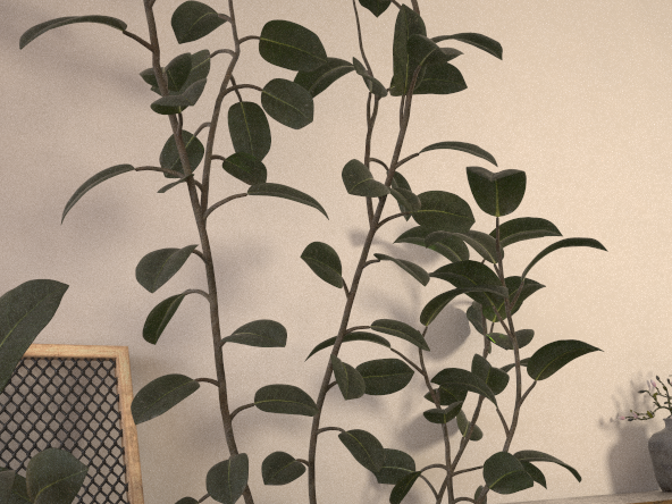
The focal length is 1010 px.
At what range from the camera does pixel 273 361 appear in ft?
8.51

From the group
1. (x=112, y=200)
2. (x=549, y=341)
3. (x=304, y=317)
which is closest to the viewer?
(x=112, y=200)

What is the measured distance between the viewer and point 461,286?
2320 millimetres

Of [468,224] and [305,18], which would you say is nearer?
[468,224]

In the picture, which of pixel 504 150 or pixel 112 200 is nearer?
pixel 112 200

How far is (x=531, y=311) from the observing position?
3.13m

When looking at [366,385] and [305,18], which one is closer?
[366,385]

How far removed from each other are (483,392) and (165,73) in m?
1.05

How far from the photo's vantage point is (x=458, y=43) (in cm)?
317

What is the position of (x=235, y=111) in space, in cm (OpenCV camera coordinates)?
(-21, -29, 214)

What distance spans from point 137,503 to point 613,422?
171 centimetres

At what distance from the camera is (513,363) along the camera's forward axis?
2.82 meters

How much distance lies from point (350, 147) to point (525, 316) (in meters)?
0.78

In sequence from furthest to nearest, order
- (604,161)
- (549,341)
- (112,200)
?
1. (604,161)
2. (549,341)
3. (112,200)

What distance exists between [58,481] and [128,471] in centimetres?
58

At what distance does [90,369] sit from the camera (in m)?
2.33

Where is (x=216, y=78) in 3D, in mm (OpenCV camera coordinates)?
(-310, -448, 2674)

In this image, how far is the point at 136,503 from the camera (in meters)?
2.17

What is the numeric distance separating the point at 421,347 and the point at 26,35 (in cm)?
102

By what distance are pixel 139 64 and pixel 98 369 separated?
31.0 inches

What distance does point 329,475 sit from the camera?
2617 mm

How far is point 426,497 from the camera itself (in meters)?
2.77

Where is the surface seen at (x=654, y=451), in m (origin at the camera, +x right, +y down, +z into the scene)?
(1.01, 0.63, 3.12)
